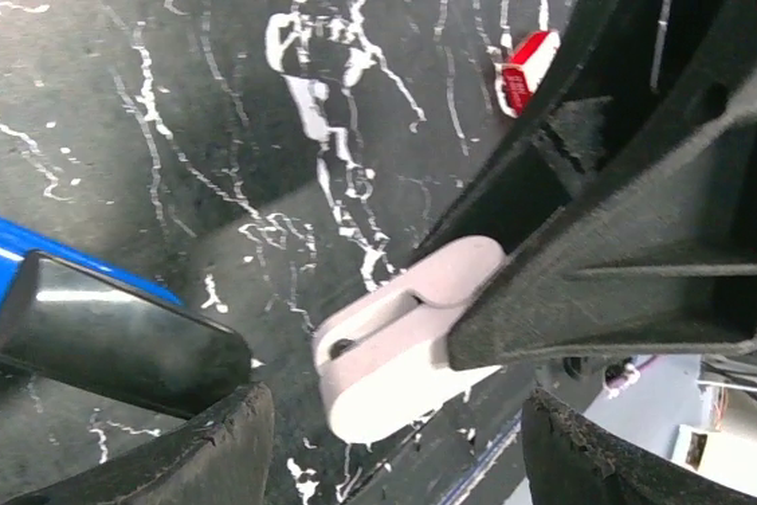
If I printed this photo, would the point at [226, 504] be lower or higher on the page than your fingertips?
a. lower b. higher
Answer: a.
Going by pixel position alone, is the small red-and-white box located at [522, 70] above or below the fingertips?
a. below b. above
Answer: b.
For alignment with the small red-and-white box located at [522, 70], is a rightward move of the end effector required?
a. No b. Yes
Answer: b.
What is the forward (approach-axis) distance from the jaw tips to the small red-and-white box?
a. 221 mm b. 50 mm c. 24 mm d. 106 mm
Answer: a.
